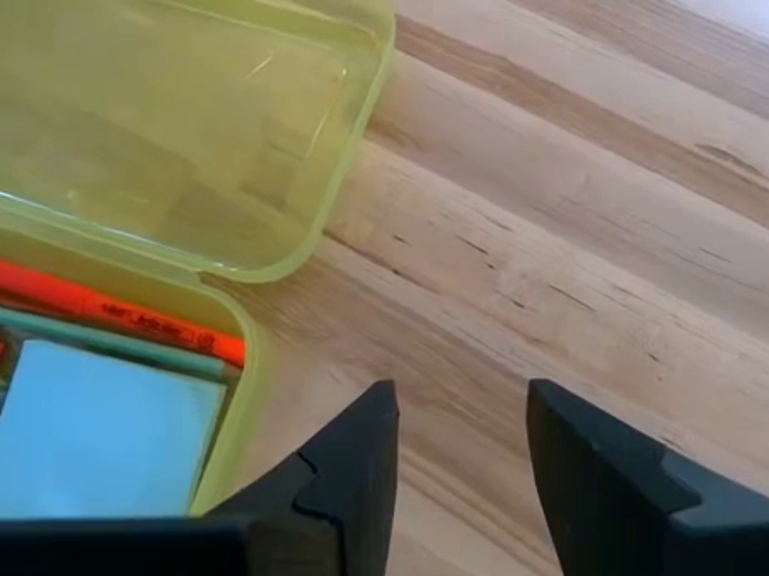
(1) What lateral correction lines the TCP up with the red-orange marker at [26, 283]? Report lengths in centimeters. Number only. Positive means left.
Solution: 17.8
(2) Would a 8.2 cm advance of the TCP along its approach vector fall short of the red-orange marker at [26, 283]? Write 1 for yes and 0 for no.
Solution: 1
